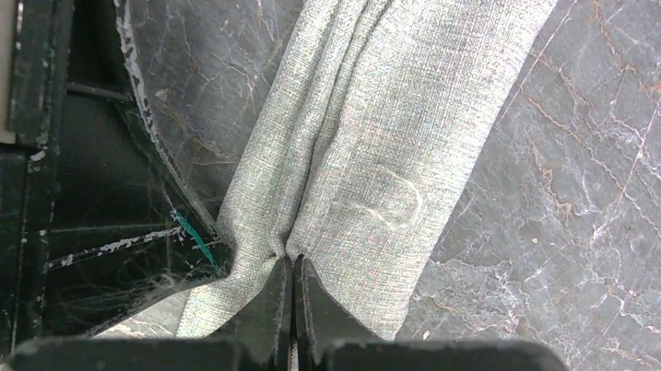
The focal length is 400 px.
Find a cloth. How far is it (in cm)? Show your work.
Pixel: (397, 73)
Edges: (259, 117), (452, 209)
Apparent span = sqrt((452 - 259)^2 + (209 - 117)^2) = 214 px
Actual span: about 8.7 cm
Depth = focal length * actual span / apparent span = 400 * 8.7 / 214 = 16.3 cm
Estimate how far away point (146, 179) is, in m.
0.110
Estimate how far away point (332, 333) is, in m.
0.080
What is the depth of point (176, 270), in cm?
13.3
